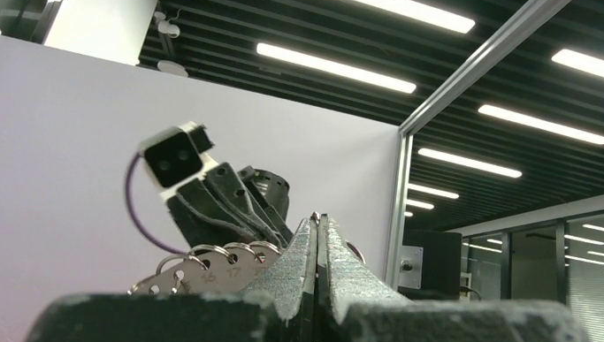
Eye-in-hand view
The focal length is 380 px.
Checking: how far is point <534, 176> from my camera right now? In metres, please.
About 3.87 m

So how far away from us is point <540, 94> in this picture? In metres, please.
About 2.70 m

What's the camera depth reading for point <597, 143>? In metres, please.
About 3.13 m

